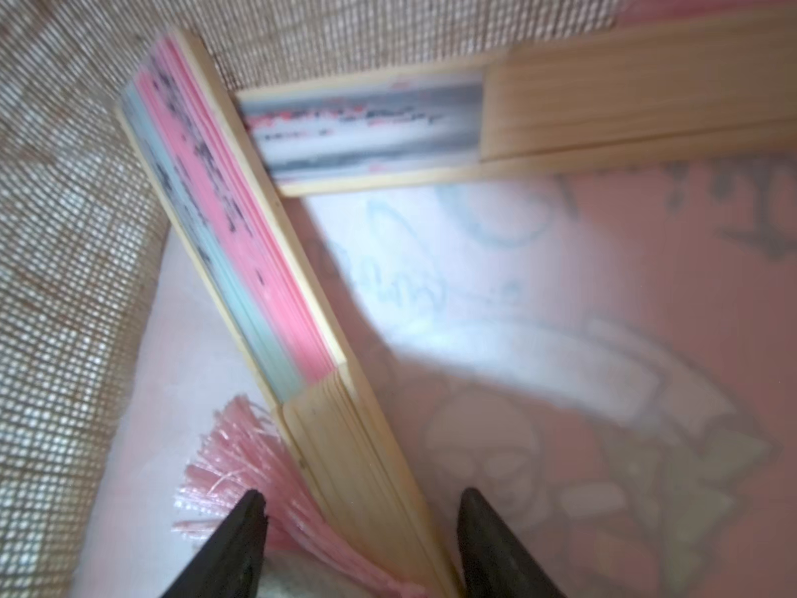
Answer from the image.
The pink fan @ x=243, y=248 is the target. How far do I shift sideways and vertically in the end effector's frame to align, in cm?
Go 3.8 cm left and 5.8 cm up.
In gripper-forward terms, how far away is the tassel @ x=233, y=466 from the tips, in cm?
Estimated 1.4 cm.
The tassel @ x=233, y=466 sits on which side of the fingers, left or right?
For the tassel @ x=233, y=466, it's left.
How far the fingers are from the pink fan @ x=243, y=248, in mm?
79 mm.
